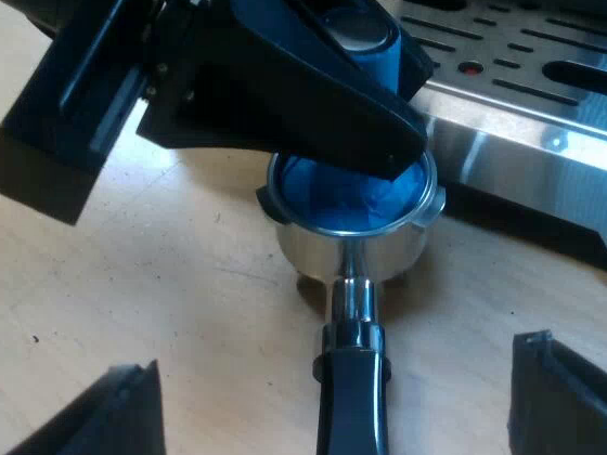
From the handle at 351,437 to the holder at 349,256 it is 2.3 inches.
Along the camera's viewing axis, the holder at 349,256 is 8.7 inches out.
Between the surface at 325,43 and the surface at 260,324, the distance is 4.7 inches.
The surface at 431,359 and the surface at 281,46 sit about 5.3 inches from each other.
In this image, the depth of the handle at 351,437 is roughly 7.7 inches.
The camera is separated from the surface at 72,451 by 3.1 inches.
